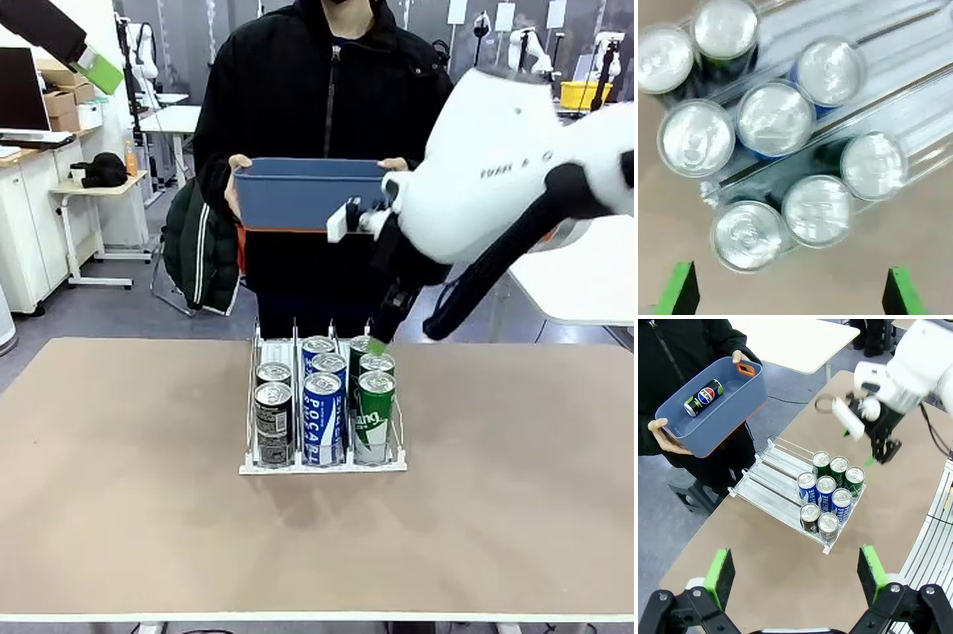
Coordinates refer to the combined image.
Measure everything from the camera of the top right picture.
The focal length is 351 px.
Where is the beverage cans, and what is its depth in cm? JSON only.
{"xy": [774, 118], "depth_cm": 23.4}
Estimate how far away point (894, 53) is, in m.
0.383
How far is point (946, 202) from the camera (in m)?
0.406
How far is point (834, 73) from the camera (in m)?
0.240
